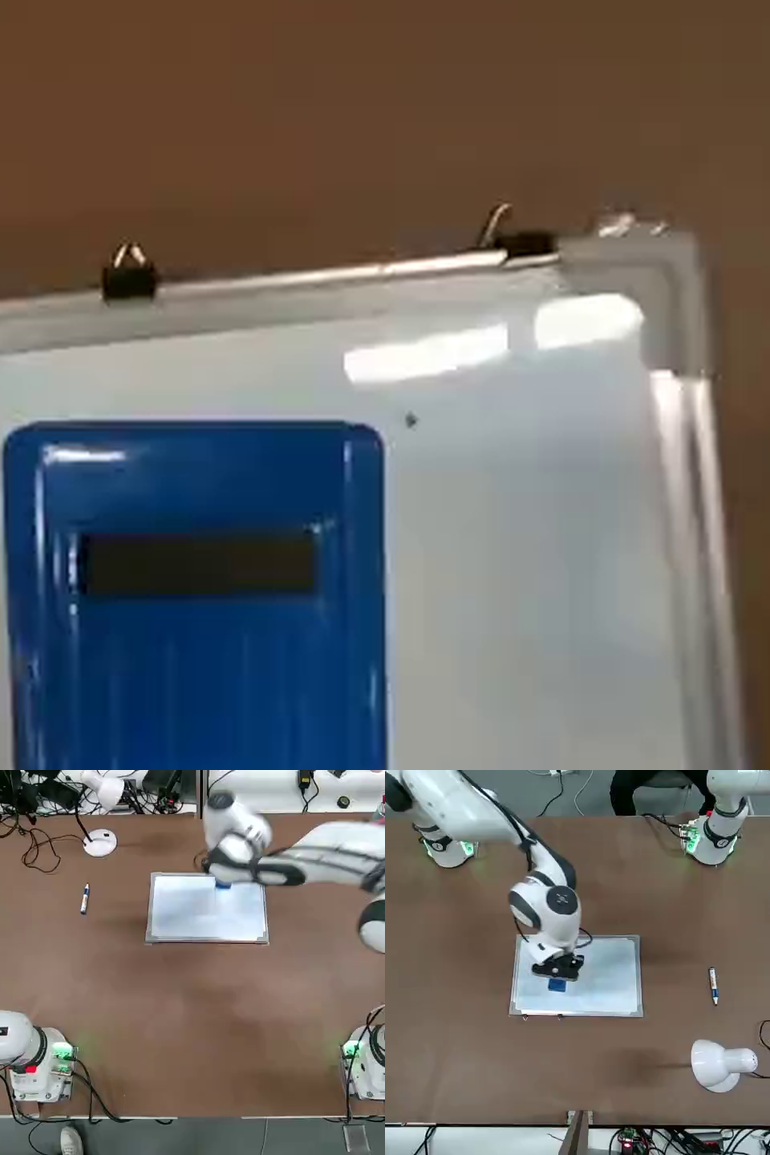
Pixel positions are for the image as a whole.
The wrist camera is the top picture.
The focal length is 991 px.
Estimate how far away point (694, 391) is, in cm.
31.0
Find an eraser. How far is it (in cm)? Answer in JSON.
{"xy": [200, 654], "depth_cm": 12.5}
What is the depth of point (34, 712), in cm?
12.5
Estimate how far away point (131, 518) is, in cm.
12.3
